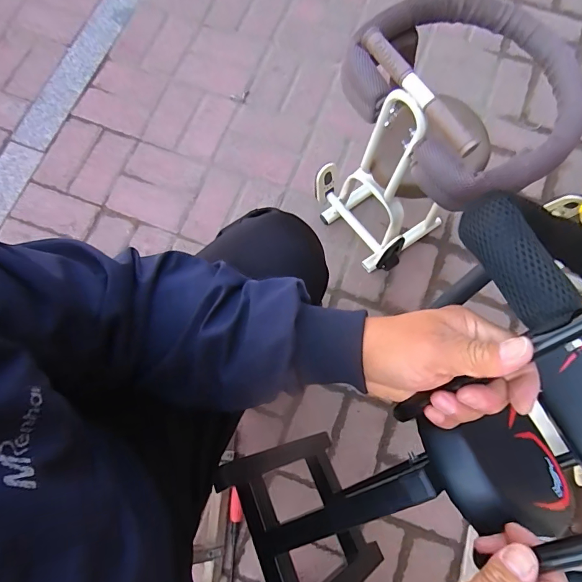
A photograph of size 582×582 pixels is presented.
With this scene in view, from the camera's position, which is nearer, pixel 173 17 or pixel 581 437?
pixel 581 437

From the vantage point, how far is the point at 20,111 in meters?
1.030

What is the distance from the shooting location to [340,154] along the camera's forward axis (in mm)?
1008

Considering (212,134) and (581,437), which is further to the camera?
(212,134)

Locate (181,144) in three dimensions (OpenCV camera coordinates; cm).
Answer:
(-27.8, -37.1, 101.7)

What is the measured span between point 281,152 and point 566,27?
2.596 ft

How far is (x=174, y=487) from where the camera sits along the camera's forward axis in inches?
16.79

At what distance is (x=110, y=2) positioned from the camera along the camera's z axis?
1.088m

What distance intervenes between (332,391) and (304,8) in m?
1.005

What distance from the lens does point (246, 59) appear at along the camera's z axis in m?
1.059

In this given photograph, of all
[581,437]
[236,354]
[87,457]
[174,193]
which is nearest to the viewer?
[87,457]

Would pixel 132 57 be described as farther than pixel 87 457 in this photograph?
Yes

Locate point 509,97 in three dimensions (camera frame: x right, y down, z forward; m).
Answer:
(0.574, -0.509, 1.059)

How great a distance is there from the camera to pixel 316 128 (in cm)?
101.4

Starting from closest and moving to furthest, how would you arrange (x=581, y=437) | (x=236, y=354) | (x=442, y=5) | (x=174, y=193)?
1. (x=236, y=354)
2. (x=581, y=437)
3. (x=442, y=5)
4. (x=174, y=193)

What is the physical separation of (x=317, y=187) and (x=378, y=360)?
619 millimetres

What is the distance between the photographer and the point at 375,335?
0.298 meters

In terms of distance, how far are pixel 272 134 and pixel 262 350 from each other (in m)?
0.833

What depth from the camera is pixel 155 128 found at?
1.022 m

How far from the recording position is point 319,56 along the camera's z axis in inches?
40.97

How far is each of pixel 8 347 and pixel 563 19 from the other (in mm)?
1374

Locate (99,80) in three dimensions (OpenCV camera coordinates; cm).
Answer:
(-50.1, -54.9, 105.3)

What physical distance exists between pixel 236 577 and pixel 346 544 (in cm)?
33.5
